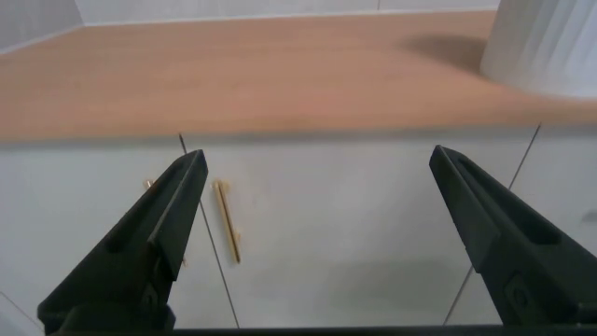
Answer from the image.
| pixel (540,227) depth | 80 mm |
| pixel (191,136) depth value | 324 mm |
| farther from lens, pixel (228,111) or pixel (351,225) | pixel (351,225) |
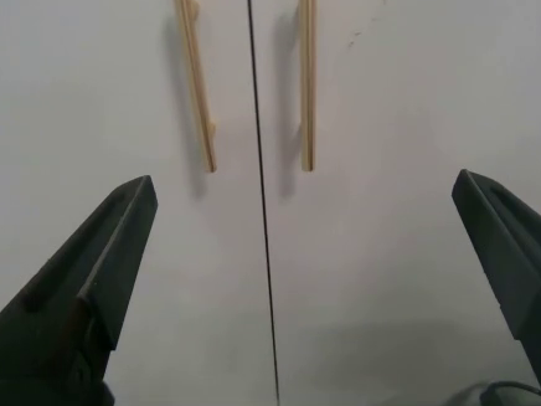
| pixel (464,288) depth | 459 mm |
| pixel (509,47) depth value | 289 mm |
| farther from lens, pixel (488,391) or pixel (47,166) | pixel (488,391) |
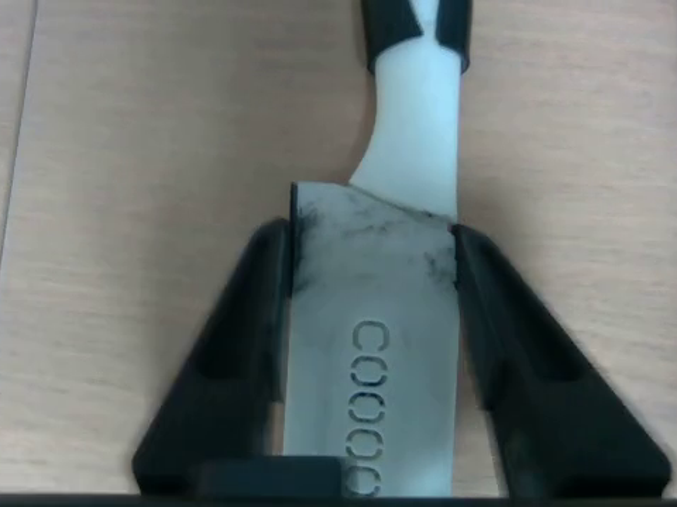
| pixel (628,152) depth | 151 mm |
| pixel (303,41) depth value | 151 mm |
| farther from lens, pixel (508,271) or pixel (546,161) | pixel (546,161) |
